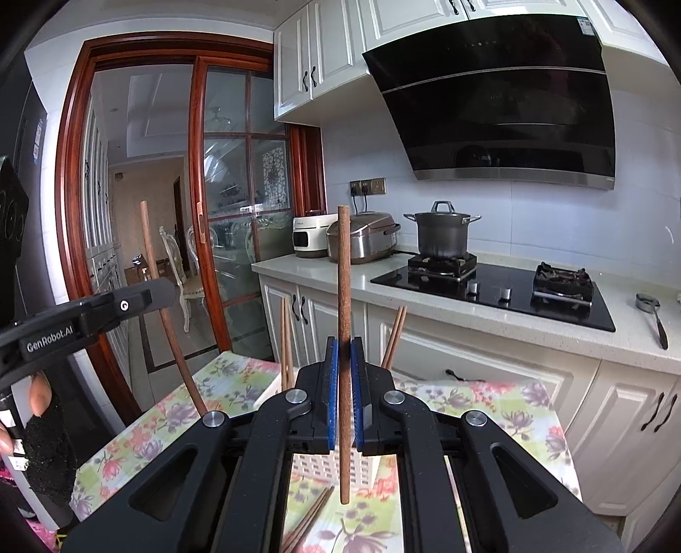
spatial distance the point at [402, 275] to the point at [246, 96] (m): 1.45
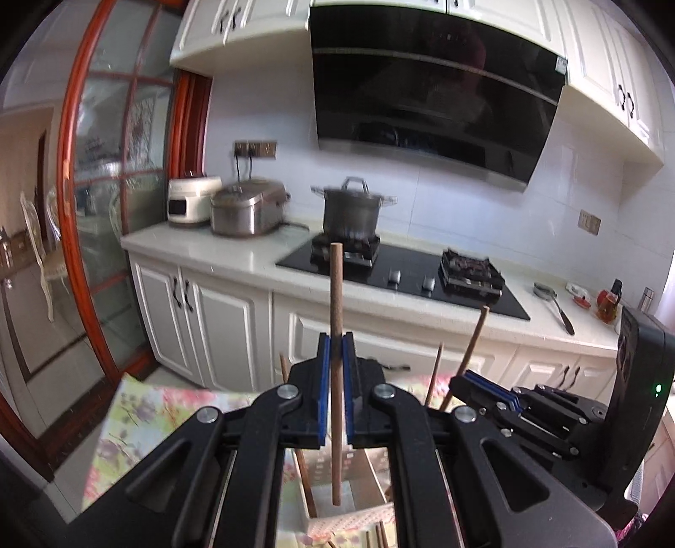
spatial distance the point at [437, 382] to the point at [289, 280] (m): 0.45
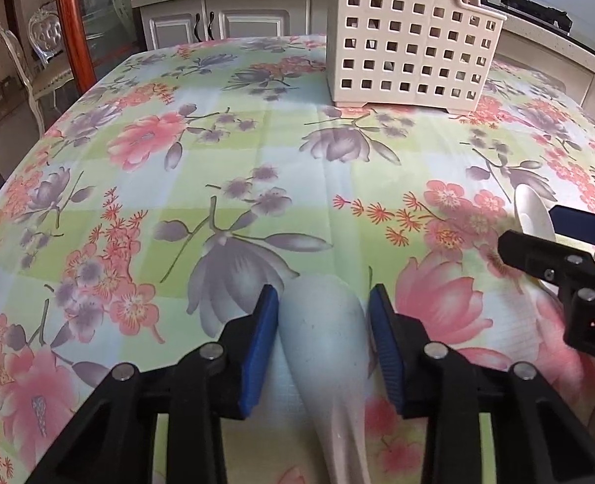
spatial distance the point at [404, 271] to the point at [277, 248] (m): 0.06
